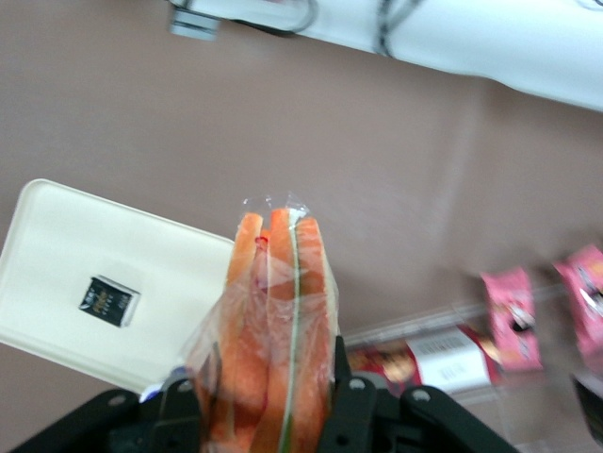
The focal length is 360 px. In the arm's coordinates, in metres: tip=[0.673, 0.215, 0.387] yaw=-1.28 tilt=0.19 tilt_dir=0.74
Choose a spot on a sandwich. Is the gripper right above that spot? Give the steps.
Sandwich: at (273, 330)
Where the gripper would land: (282, 351)
Offset right in the image: about 0.003 m
Offset up in the image: about 0.017 m
Image right, in the arm's axes = (cos(yaw), sin(yaw)) = (cos(-1.28), sin(-1.28)) = (0.287, -0.958)
Image up, in the arm's axes = (-sin(yaw), cos(yaw)) = (0.958, 0.287)
Move = offset right * image right + offset up * image up = 0.003 * (0.287, -0.958) + 0.017 * (0.958, 0.287) = (0.017, 0.002) m
New position = tip + move = (0.673, 0.215) + (0.017, 0.002) = (0.690, 0.217) m
Length of the move = sqrt(0.017^2 + 0.002^2) = 0.017 m
Lined up (within 0.02 m)? 0.017 < 0.02, so yes
